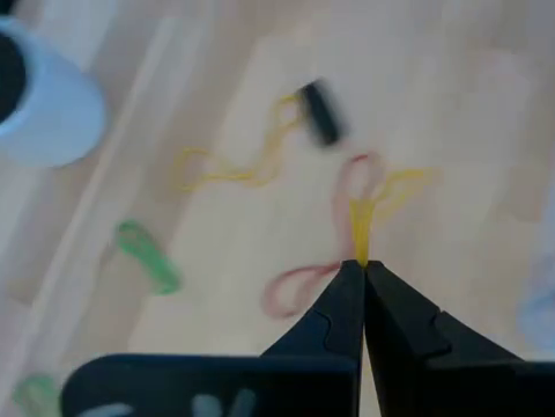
[request] What's the range from the camera to pixel (304,57), in centimetres? Reply in plain English.
[reply] Close to 32.4 cm.
[request] Determine whether pixel (165,284) is positioned at a distance of less than 60 cm from the camera. Reply YES or NO.
[reply] YES
[request] depth of pixel (130,250)
(Unit: centimetres) Reply in plain English.
[reply] Close to 32.9 cm.
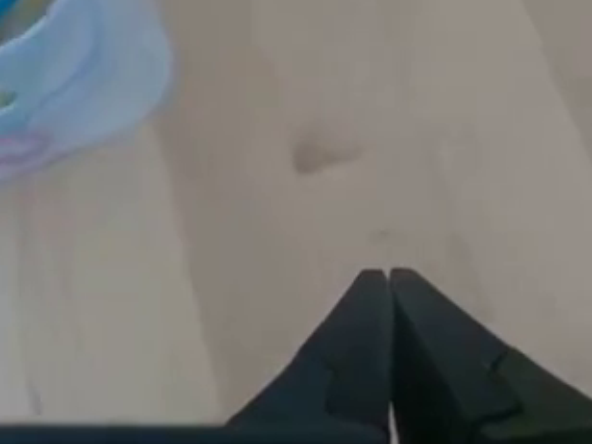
[request] What's the range from the camera to pixel (293,373), in centimetres? Reply in plain English.
[reply] Close to 6.9 cm.
[request] Determine whether pixel (91,231) is positioned at a distance of less than 50 cm from the camera. Reply YES or NO.
[reply] YES
[request] depth of pixel (264,97)
(Unit: centimetres) Reply in plain English.
[reply] Close to 22.8 cm.
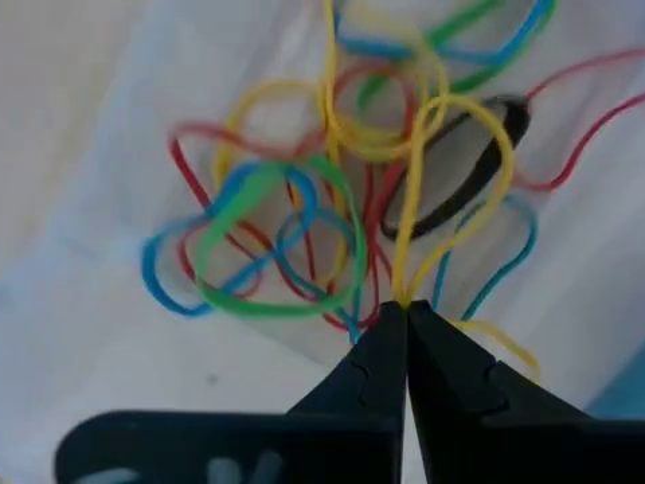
[request] What's the range from the camera to pixel (454,133), in centimetres? Reply in plain English.
[reply] Close to 14.6 cm.
[request] Determine whether pixel (457,229) is positioned at a distance of less than 30 cm from the camera. Reply YES or NO.
[reply] YES
[request] depth of pixel (602,262)
(Unit: centimetres) Reply in plain English.
[reply] Close to 16.0 cm.
